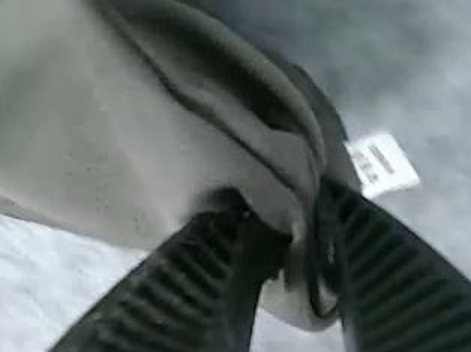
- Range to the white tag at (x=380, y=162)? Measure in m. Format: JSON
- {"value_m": 0.198}
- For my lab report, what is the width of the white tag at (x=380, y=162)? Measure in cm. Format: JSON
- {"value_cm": 1.5}
